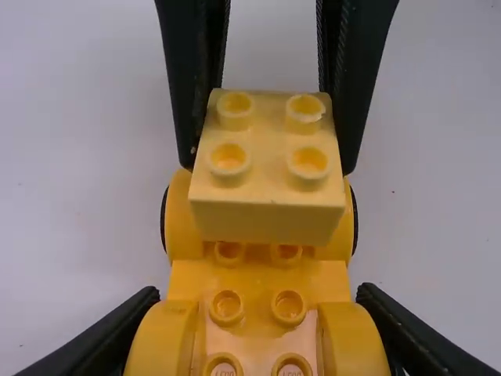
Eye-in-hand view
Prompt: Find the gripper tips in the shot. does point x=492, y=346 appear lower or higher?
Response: lower

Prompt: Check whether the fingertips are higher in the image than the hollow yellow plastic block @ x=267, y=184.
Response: no

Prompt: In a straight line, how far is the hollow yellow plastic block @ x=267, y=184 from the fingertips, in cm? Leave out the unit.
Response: 4.5

